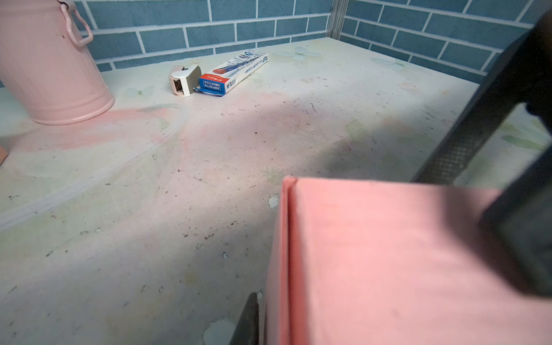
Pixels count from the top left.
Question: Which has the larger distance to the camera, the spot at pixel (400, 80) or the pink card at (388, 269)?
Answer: The spot at pixel (400, 80).

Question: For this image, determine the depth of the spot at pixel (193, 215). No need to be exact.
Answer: About 6 inches.

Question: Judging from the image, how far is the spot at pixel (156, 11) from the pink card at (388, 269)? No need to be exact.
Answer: About 21 inches.

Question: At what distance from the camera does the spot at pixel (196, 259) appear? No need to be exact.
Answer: The spot at pixel (196, 259) sits about 6 inches away.

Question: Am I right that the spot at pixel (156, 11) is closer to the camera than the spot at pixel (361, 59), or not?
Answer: Yes

